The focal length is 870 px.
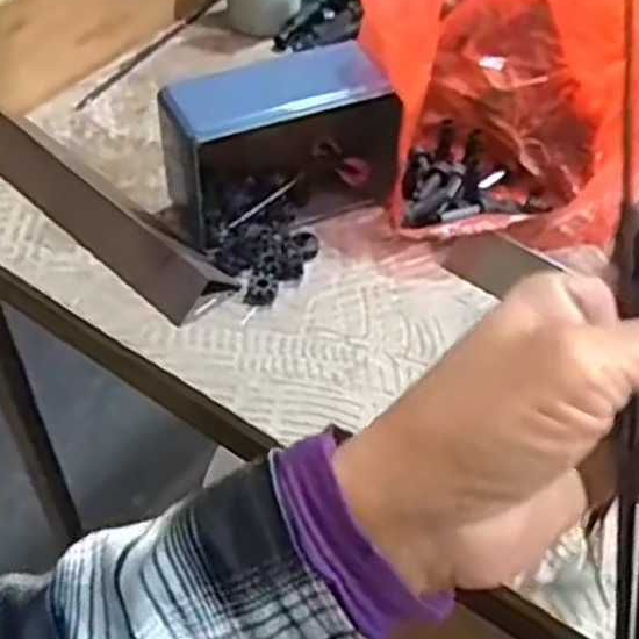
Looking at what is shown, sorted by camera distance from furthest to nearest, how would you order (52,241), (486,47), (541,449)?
(486,47)
(52,241)
(541,449)

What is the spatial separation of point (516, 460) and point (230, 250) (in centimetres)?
37.7

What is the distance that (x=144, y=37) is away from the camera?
74.9cm

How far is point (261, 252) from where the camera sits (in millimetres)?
562

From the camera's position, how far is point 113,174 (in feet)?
2.064

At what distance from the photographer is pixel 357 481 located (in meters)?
0.225

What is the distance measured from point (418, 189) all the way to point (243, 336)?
0.166 m

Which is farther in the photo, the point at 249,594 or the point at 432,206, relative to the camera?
the point at 432,206

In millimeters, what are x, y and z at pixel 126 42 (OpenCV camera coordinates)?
(-167, -239, 737)

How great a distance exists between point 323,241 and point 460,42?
194mm

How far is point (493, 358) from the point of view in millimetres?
224

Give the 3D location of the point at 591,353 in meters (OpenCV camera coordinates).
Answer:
(0.066, 0.008, 0.213)

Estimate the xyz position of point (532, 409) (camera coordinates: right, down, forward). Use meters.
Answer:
(0.051, 0.021, 0.210)

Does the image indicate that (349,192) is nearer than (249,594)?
No

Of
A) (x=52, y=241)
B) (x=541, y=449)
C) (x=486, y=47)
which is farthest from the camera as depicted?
(x=486, y=47)

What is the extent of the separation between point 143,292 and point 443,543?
0.358 meters

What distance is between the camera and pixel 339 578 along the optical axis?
22.6 centimetres

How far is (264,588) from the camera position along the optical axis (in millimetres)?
229

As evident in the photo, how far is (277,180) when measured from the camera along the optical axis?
599 mm

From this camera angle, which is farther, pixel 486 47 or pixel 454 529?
pixel 486 47

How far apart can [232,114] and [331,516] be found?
34.8 centimetres

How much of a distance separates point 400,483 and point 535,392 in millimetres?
40

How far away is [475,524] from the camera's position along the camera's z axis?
224mm
